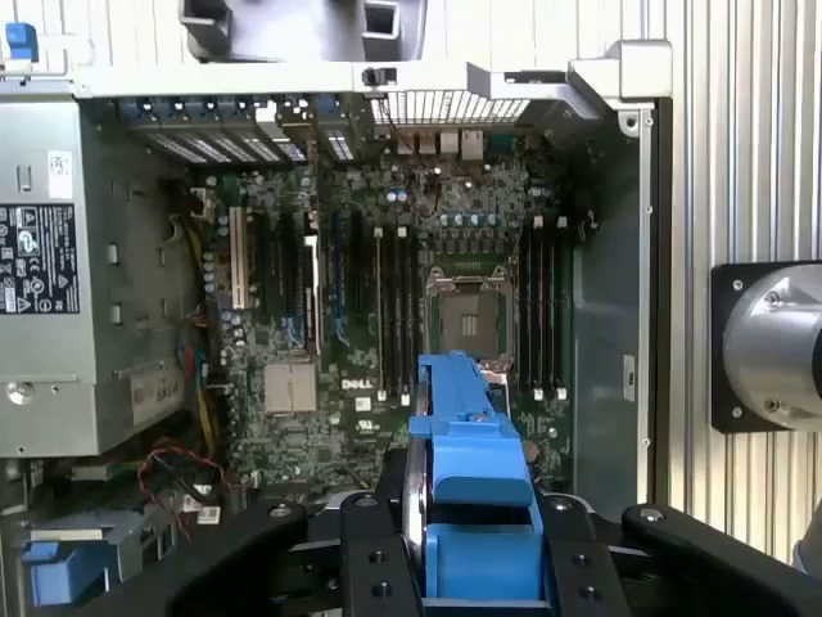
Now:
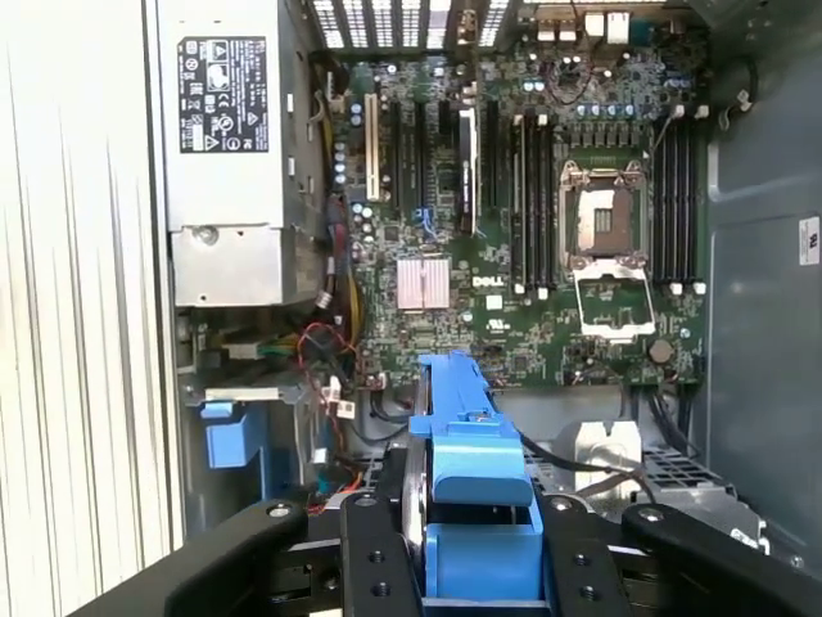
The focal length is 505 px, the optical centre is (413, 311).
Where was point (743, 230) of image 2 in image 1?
[593, 345]
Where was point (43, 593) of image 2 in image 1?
out of view
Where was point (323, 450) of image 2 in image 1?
hidden
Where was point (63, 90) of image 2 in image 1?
out of view
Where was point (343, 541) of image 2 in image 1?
on the gripper
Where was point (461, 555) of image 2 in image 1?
moved
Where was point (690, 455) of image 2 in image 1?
hidden
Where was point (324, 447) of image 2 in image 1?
hidden
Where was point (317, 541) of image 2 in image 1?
on the gripper
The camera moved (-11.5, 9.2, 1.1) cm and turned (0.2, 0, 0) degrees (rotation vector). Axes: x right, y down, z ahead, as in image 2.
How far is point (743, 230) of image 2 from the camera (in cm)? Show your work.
In image 1: (593, 345)
Lens distortion: small
Corrected for the turn = (593, 345) rotated by (-0.2, 0, 0) degrees = (593, 347)
Shift in x = 593 - 743 = -150 px
Pixels from centre = 593 - 413 = 180 px
Depth = (focal length · move right - pixels from centre · move ahead) / shift = (505 · (-11.5) - 180 · 1.1) / (-150) = (-5807.5 - 198) / (-150) = -6005.5 / (-150) = 40.0 cm
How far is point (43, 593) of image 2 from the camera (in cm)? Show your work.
In image 1: out of view, so can't triangulate
Depth ≈ 46.5 cm
